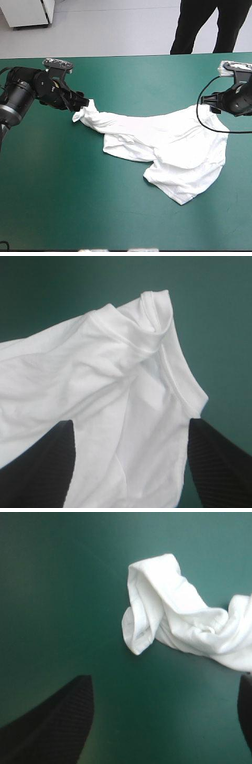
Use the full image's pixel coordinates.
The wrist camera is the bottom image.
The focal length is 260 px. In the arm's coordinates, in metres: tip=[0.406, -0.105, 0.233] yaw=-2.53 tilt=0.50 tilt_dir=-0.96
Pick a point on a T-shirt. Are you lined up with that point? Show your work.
T-shirt: pixel (235, 633)
Where the gripper would land: (167, 674)
Error right in the picture ≈ 0.070 m
Error up in the picture ≈ 0.040 m
Picture right, in the arm's axes = (cos(yaw), sin(yaw)) = (cos(-2.53), sin(-2.53)) = (-0.819, -0.574)
Picture up, in the arm's axes = (-sin(yaw), cos(yaw)) = (0.574, -0.819)
Move = error right * picture right + error up * picture up = 0.070 * (-0.819, -0.574) + 0.040 * (0.574, -0.819) = (-0.034, -0.073) m
Target = tip + move = (0.406, -0.105) + (-0.034, -0.073) = (0.372, -0.178) m
Length of the move = sqrt((-0.034)^2 + (-0.073)^2) = 0.081 m
Lined up (within 0.02 m)? 0.081 >= 0.02, so no
